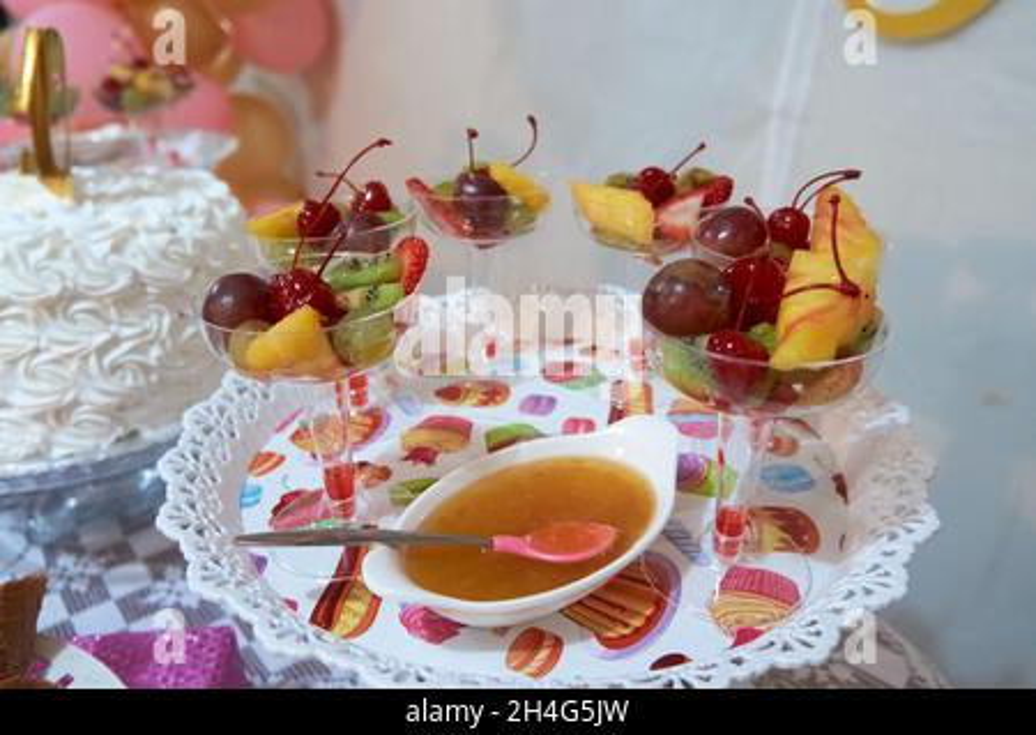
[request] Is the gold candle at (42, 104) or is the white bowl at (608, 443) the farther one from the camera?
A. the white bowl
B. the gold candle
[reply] B.
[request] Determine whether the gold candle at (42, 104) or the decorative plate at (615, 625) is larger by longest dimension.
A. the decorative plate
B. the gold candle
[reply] A.
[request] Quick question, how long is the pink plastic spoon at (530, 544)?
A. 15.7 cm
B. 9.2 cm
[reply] A.
